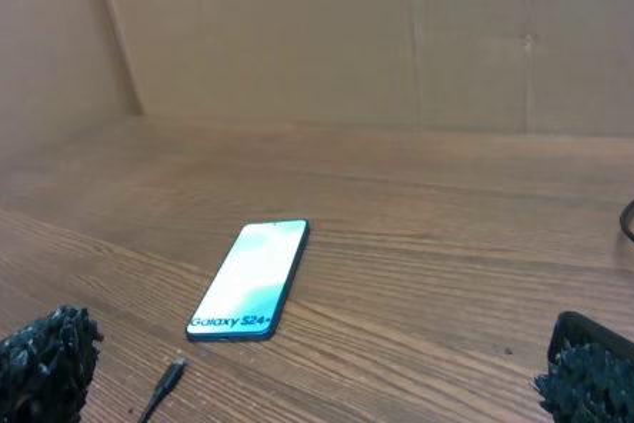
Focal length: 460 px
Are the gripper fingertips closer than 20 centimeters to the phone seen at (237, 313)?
no
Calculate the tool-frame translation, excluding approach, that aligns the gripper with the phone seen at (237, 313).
left by 7.4 centimeters, then down by 19.8 centimeters
